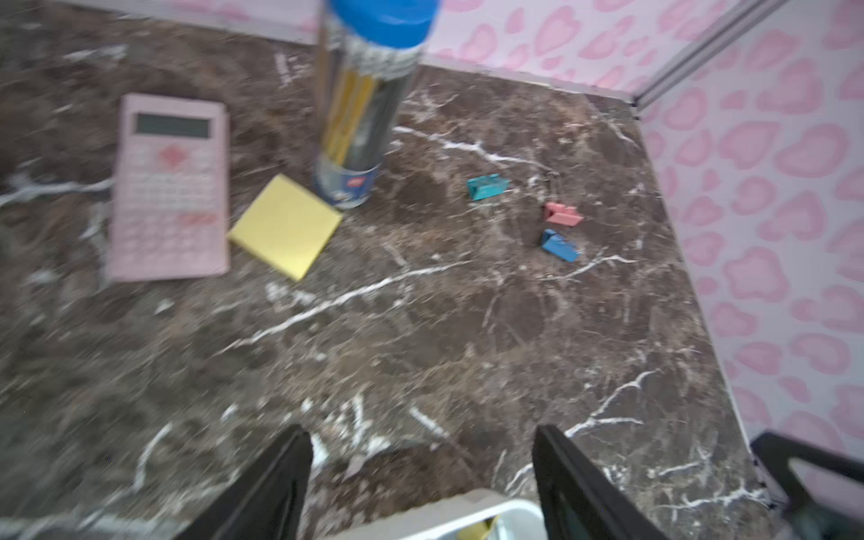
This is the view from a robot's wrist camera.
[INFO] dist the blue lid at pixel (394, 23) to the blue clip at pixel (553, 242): 13.1 inches
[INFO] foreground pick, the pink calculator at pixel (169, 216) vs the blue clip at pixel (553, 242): the pink calculator
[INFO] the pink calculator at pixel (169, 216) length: 6.5 inches
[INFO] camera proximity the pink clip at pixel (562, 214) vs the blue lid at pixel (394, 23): the blue lid
